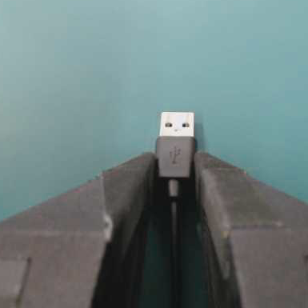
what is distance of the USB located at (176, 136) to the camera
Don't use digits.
One hundred seventy-two millimetres
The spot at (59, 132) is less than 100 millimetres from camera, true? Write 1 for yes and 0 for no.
0
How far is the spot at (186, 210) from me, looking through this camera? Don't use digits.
One hundred sixty-eight millimetres
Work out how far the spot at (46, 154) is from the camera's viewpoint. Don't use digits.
One hundred seventy-seven millimetres
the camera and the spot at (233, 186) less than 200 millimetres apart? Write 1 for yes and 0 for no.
1
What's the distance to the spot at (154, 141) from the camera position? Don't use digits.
One hundred eighty millimetres
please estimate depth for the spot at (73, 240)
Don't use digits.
Eighty-eight millimetres
